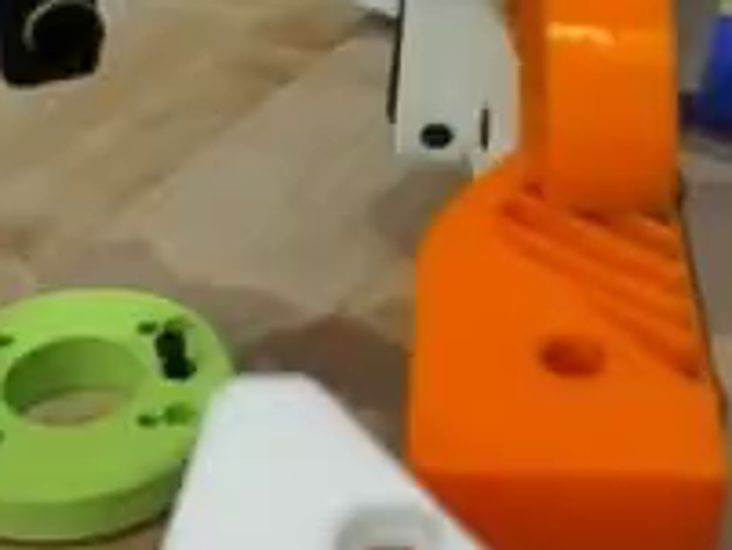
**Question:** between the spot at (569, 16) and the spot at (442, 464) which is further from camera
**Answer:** The spot at (569, 16)

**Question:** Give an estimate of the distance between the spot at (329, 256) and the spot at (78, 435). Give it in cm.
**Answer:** 12.7 centimeters

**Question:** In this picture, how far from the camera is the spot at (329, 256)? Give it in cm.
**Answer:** 46.9 centimeters

